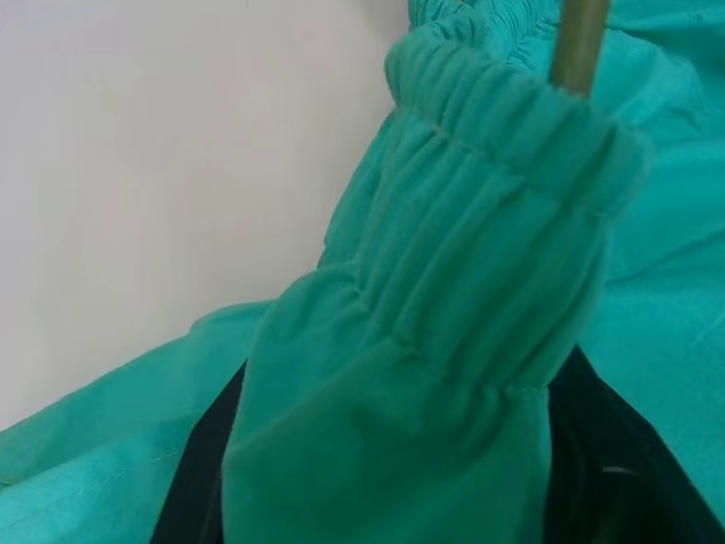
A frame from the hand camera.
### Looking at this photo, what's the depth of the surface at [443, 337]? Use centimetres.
About 6.3 centimetres.

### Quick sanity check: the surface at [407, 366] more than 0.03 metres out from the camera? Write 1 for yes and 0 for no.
1

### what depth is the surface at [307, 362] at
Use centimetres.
Roughly 6.7 centimetres from the viewpoint.

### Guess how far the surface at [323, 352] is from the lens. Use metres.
About 0.067 metres.

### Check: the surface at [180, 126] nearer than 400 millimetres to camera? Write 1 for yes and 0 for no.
1

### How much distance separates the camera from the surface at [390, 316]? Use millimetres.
The camera is 67 millimetres from the surface at [390, 316].

